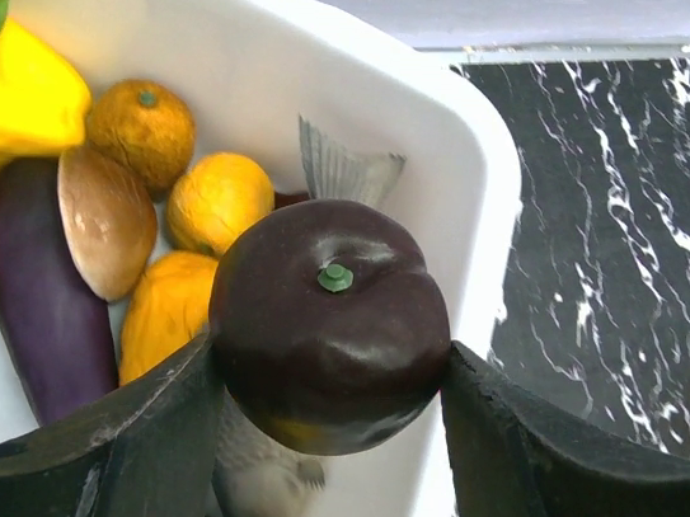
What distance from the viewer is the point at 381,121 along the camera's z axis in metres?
0.252

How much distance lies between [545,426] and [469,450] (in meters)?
0.023

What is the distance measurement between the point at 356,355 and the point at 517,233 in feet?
1.091

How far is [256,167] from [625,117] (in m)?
0.365

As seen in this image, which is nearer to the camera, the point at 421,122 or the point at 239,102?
the point at 421,122

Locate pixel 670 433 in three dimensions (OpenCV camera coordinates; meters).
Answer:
(0.257, 0.138, 0.427)

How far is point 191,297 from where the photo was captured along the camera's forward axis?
25.8 cm

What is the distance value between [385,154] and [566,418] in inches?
7.40

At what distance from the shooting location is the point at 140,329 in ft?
0.843

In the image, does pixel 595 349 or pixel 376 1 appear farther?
pixel 595 349

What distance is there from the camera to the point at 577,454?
0.233 feet

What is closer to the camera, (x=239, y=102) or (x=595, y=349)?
(x=239, y=102)

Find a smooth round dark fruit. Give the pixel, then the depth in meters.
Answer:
(325, 309), 0.117 meters

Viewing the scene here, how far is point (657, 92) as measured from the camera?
0.517 m

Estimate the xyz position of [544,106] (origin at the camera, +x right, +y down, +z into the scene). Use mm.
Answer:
(165, -126, 460)

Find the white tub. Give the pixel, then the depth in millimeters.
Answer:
(478, 188), 236 millimeters

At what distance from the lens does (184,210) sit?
27.7cm

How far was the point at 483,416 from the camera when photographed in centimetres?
9.5

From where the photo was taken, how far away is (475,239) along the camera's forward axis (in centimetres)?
22.6
